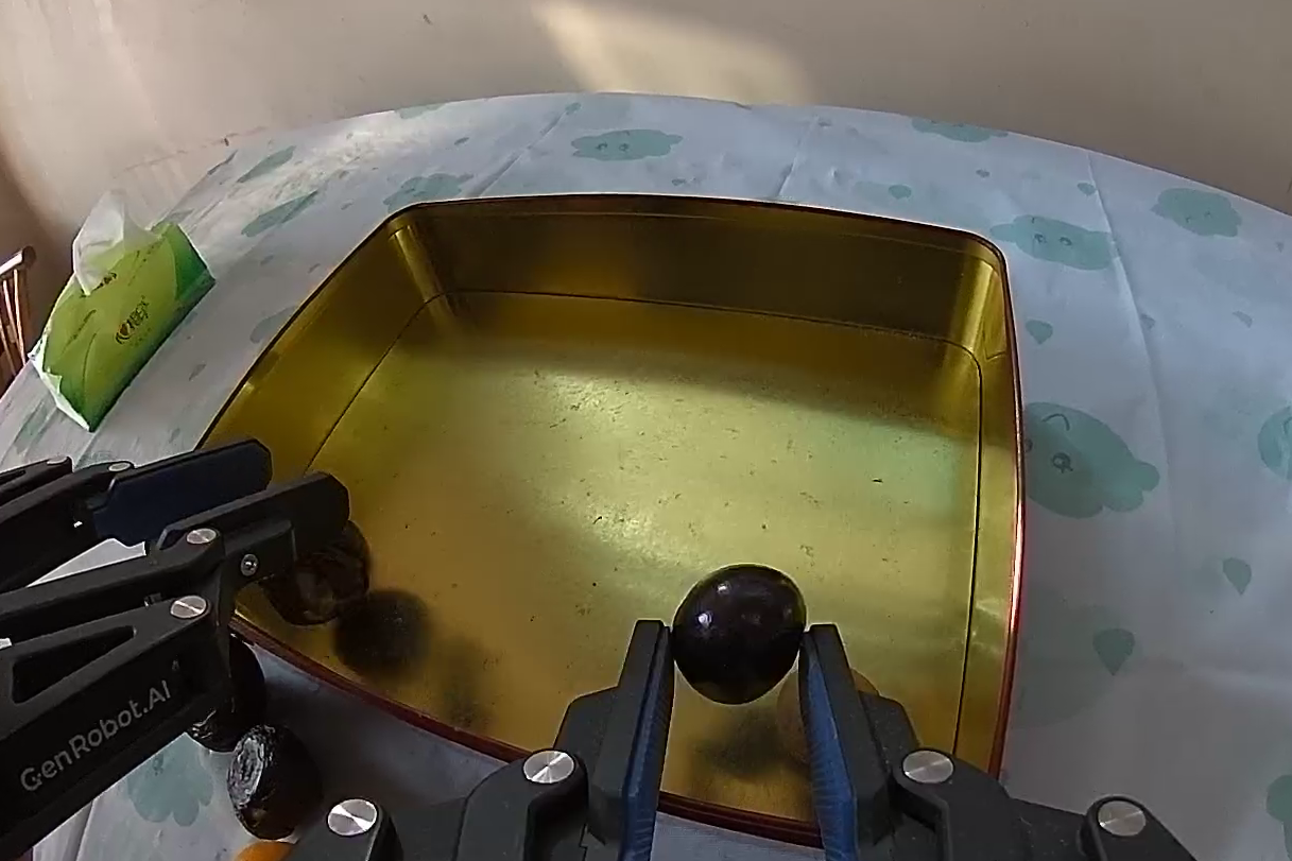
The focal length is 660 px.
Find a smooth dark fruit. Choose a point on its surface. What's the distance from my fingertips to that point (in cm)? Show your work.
Where the fingertips would meet: pixel (738, 657), depth ≈ 12.9 cm
Smooth dark fruit: pixel (737, 622), depth ≈ 11.2 cm
Ahead = object depth - fingertip depth = 11.2 - 12.9 = -1.7 cm
Right of the fingertips ≈ 0.0 cm
Down from the fingertips ≈ -1.1 cm
Distance = sqrt(ahead^2 + right^2 + down^2) = sqrt((-1.7)^2 + 0.0^2 + (-1.1)^2) = 2.0 cm
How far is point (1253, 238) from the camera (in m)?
0.273
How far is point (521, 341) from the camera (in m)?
0.245
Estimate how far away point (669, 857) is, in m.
0.136
